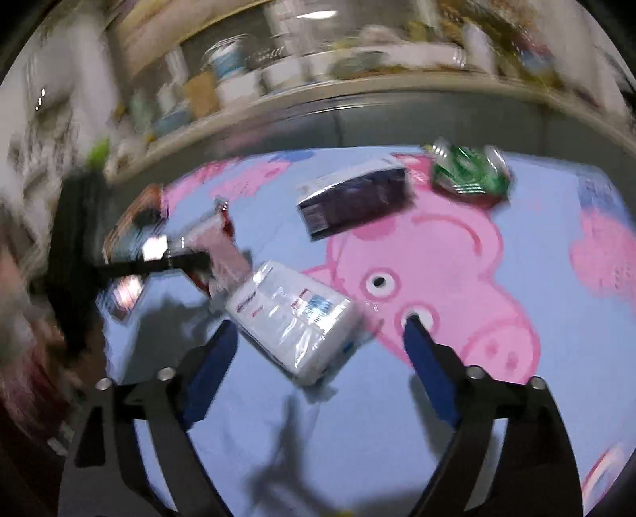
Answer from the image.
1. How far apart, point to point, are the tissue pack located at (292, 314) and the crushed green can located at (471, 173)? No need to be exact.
About 26 cm, straight-line.
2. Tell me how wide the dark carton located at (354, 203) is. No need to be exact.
roughly 7 cm
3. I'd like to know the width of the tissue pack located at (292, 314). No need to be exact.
I'd say 7 cm.
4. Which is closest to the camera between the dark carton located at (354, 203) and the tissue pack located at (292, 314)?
That's the tissue pack.
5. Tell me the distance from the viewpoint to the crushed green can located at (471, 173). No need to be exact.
Its depth is about 24 cm.
